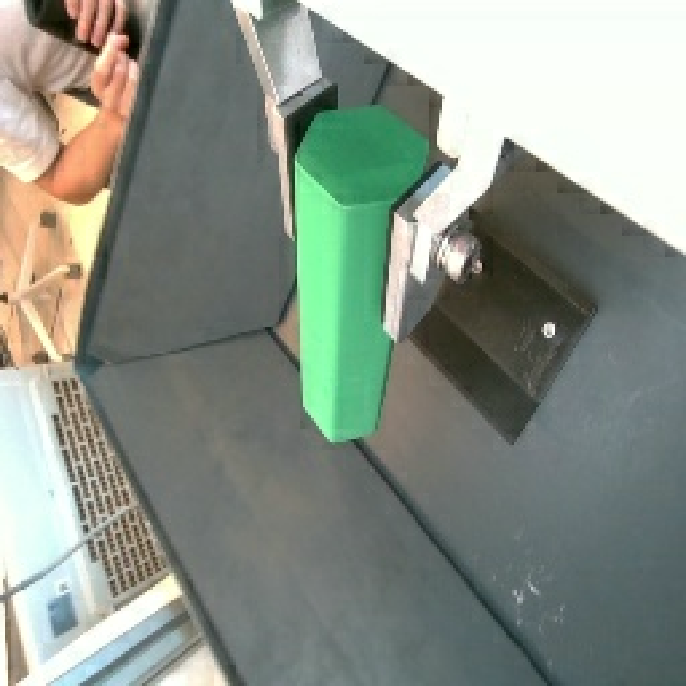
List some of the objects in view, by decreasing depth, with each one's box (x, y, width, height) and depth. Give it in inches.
white office chair: [0, 212, 83, 150]; 79.4 in
silver laptop: [0, 364, 166, 306]; 32.9 in
black plastic bracket: [413, 217, 182, 225]; 15.0 in

